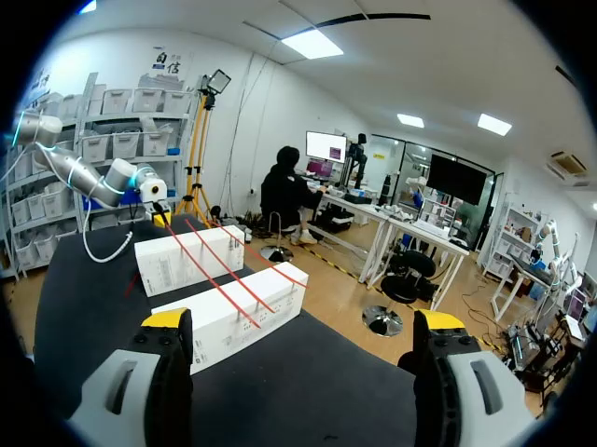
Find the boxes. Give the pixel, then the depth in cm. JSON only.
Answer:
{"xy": [232, 322], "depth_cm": 25.0}

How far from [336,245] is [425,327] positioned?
8.854 feet

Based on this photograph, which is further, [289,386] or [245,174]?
[245,174]

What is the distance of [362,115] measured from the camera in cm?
466.3

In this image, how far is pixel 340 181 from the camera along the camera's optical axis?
315.8 cm

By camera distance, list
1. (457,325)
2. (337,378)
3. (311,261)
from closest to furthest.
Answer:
1. (457,325)
2. (337,378)
3. (311,261)

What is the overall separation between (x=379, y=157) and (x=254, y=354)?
6061mm

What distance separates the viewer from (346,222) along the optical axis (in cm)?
326.5

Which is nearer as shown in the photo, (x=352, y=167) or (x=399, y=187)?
(x=352, y=167)

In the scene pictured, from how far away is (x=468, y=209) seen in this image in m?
4.040

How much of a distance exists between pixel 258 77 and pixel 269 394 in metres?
3.263

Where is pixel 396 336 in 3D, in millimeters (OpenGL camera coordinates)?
(744, -867, -1264)

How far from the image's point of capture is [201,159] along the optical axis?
85.85 inches

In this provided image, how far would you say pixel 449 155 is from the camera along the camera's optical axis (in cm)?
418.7

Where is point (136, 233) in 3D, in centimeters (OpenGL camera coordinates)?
(-62.3, -2.0, -53.9)

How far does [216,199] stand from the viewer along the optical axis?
8.467 feet

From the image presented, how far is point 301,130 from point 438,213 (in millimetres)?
2813

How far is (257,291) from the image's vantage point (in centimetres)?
30.0
